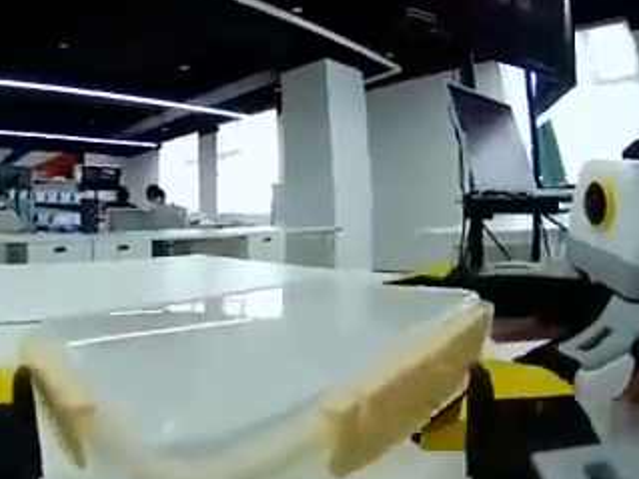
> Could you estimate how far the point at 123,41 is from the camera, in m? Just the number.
3.69
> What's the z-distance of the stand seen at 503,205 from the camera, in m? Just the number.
0.79
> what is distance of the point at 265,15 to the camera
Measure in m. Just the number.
3.69
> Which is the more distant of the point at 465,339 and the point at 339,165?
point at 339,165
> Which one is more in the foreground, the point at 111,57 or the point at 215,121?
point at 111,57
